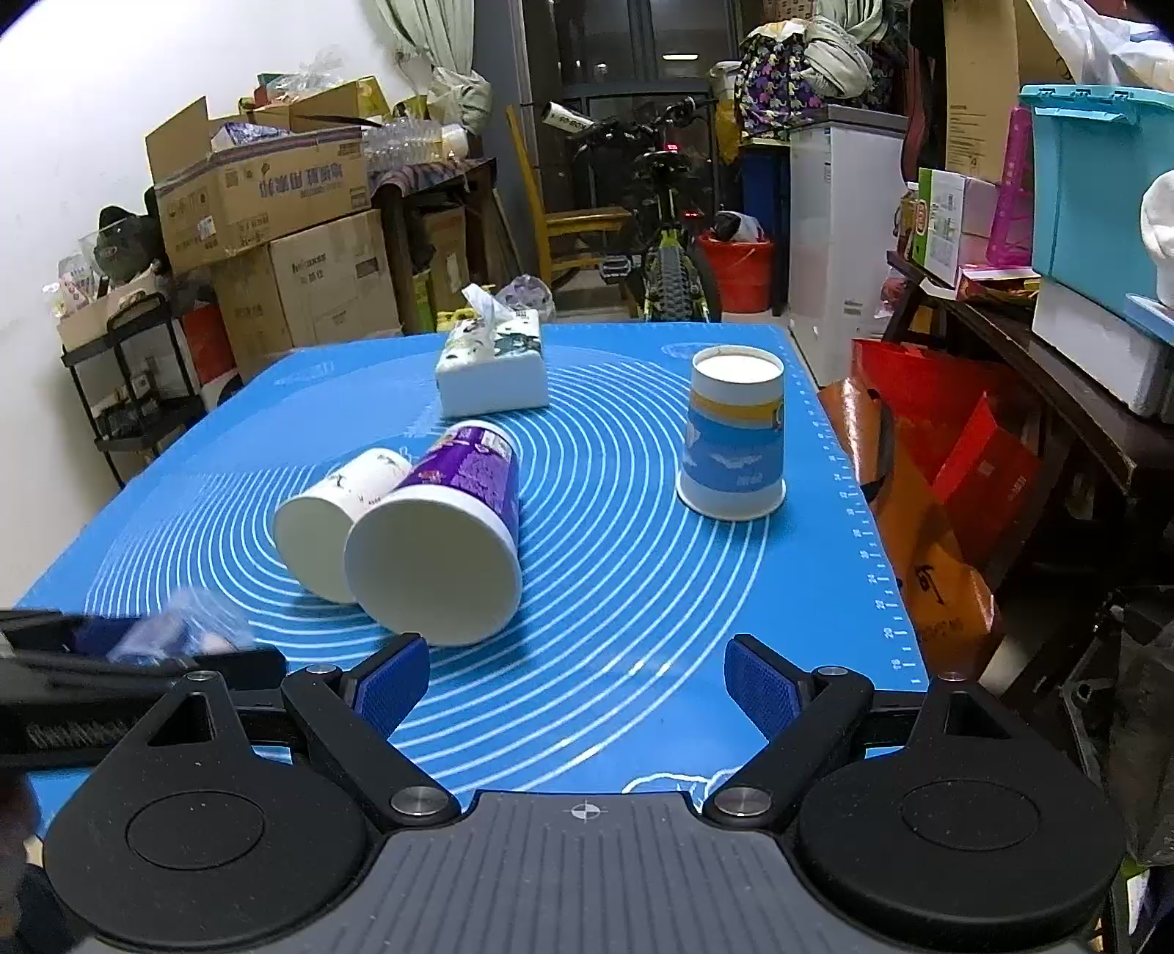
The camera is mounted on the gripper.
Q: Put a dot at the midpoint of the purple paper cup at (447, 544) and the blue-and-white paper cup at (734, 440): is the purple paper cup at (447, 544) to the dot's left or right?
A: left
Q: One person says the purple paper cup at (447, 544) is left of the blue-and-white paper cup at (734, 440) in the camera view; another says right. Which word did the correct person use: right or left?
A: left
